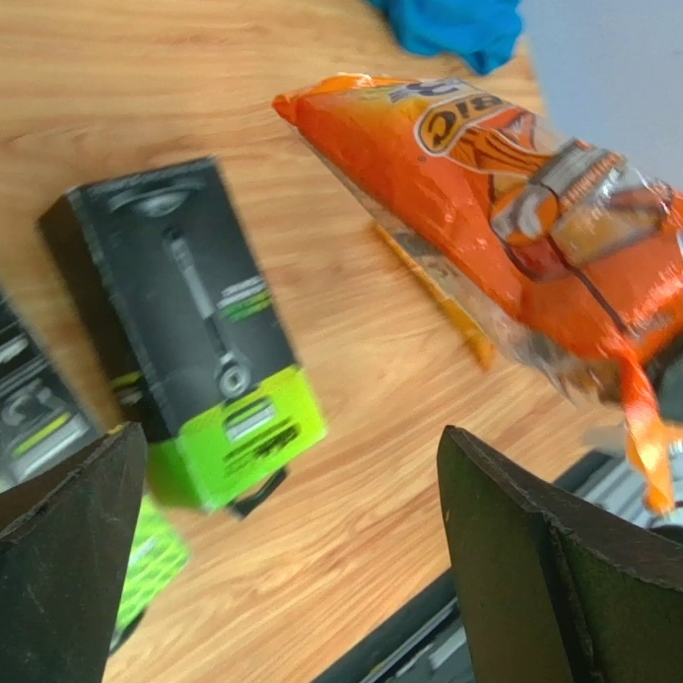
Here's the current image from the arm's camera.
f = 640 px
Depth to the blue cloth, please. (in inches) A rough figure will do. -> 23 inches
how wide would u say the box at (143,231) is
(in inches) A rough figure will do. -> 4 inches
how long is the thing, the box at (143,231)
(in inches) A rough figure will do. -> 7 inches
